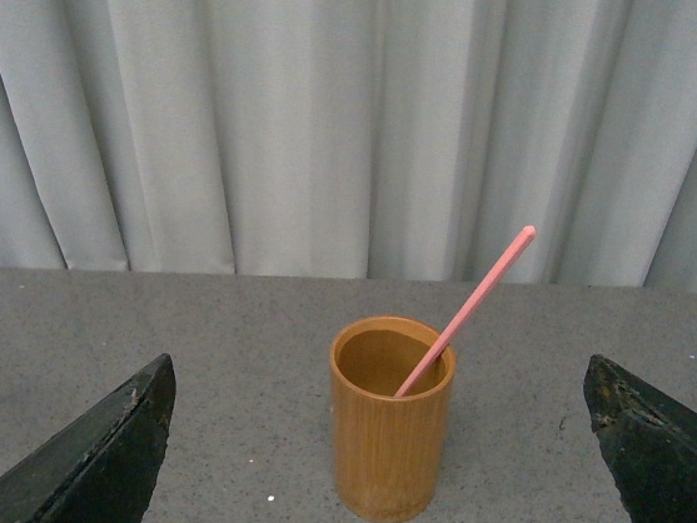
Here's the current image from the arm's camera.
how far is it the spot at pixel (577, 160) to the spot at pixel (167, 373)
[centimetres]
60.1 centimetres
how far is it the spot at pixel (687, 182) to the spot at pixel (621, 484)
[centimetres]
64.7 centimetres
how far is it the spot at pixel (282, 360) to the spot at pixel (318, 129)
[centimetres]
24.8 centimetres
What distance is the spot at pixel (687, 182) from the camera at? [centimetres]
61.1 centimetres
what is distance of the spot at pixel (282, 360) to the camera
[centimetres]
50.9 centimetres
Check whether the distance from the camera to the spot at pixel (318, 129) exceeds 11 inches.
Yes
